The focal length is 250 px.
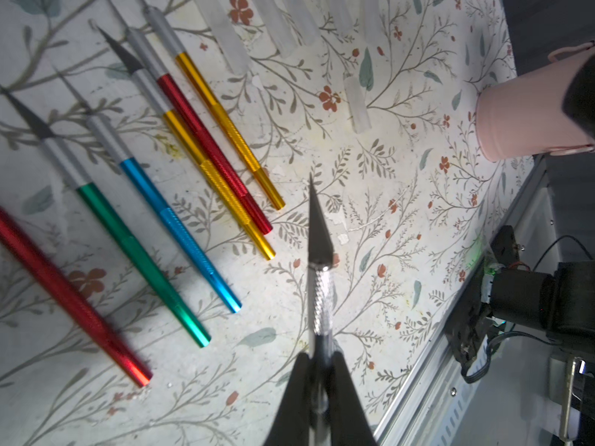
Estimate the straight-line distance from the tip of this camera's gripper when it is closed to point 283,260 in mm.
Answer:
83

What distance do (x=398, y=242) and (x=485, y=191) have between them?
189mm

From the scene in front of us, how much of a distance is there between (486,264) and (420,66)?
0.784 feet

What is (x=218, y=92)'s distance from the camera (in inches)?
5.88

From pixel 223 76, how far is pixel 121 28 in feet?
0.16

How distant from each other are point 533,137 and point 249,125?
31.8cm

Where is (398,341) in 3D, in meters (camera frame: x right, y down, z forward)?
(0.097, 0.106, 0.234)

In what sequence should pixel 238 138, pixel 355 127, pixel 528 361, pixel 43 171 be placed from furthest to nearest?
pixel 528 361 > pixel 355 127 > pixel 238 138 > pixel 43 171

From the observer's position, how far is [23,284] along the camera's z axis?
0.372 ft

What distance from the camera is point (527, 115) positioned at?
0.26 metres

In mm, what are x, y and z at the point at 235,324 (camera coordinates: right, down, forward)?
(-37, 58, 157)

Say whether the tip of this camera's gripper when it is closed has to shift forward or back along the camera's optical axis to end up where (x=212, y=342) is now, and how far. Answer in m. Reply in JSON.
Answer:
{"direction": "forward", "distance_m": 0.055}

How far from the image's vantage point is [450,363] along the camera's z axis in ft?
0.92

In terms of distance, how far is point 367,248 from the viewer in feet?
0.69

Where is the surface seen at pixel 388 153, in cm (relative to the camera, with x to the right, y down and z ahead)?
(8.4, -5.9, 22.3)

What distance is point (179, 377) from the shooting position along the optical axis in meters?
0.14

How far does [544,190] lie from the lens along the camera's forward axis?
17.17 inches

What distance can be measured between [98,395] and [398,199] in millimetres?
238

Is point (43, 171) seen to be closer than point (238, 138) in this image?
Yes

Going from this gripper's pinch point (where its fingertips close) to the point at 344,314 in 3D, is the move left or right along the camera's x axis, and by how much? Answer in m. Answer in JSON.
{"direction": "right", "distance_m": 0.030}

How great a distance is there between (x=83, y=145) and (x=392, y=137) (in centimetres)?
21.5

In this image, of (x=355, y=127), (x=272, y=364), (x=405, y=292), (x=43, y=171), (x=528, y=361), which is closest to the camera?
(x=43, y=171)

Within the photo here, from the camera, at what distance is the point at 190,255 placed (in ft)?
0.46

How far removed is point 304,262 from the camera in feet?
0.59

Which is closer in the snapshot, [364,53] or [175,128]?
[175,128]

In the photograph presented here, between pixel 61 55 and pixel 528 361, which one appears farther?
pixel 528 361

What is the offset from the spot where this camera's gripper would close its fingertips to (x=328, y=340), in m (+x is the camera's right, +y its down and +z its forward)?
(0.002, -0.016, -0.018)
